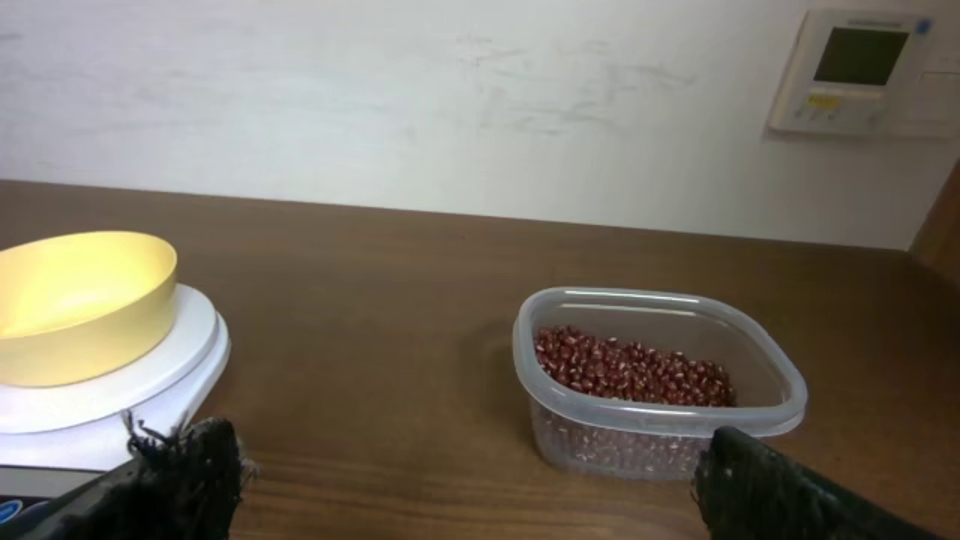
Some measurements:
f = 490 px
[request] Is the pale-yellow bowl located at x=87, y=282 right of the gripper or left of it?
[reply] Left, judging by the image.
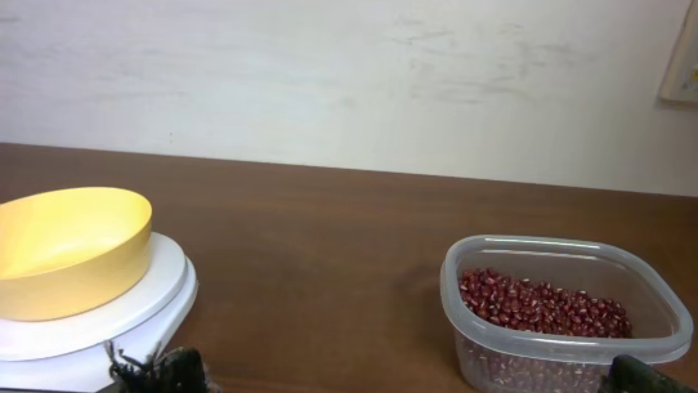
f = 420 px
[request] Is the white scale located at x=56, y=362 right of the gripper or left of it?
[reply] Left, judging by the image.
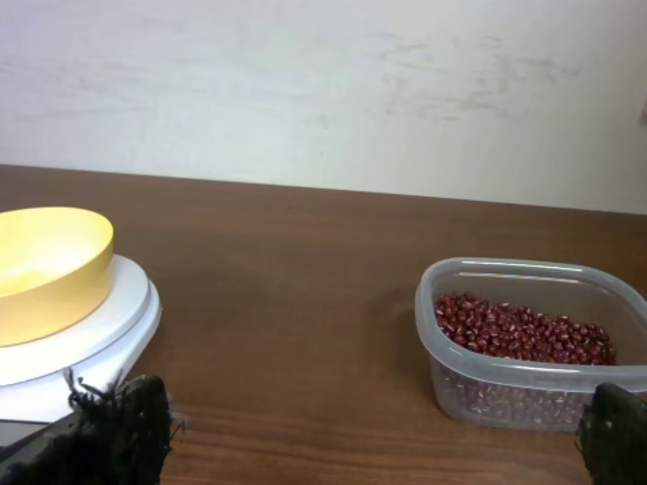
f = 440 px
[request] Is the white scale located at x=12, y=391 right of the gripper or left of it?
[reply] Left, judging by the image.
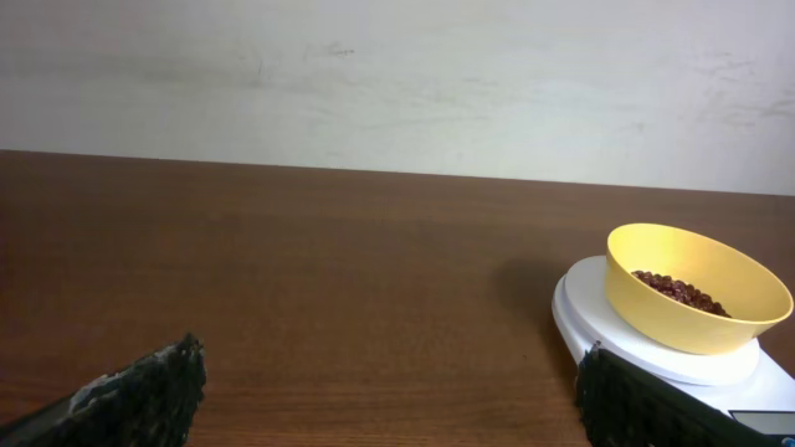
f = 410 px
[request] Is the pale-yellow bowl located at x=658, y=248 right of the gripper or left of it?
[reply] Right, judging by the image.
